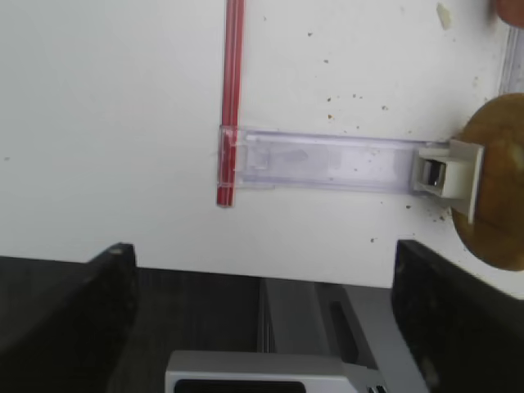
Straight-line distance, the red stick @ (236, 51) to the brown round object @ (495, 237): 17.4 centimeters.
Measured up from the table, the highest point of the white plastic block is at 5.5 centimeters.
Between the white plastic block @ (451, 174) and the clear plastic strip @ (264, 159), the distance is 10.8 centimeters.
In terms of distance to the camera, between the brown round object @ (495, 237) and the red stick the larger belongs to the red stick.
